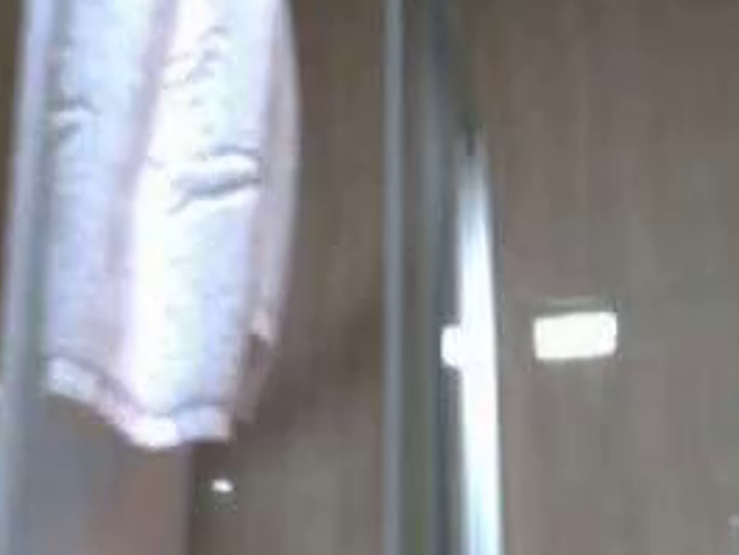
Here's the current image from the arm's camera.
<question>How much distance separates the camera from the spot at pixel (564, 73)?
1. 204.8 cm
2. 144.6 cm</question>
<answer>2</answer>
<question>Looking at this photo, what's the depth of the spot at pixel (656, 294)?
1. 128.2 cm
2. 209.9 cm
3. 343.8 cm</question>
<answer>1</answer>
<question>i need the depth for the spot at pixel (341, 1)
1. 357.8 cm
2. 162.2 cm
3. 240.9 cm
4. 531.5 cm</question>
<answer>2</answer>
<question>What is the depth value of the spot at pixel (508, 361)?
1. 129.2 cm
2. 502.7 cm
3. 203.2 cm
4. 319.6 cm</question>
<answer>1</answer>
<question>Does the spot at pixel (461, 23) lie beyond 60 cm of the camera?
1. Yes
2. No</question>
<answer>1</answer>
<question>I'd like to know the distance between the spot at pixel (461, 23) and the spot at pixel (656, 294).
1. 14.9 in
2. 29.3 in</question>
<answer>1</answer>
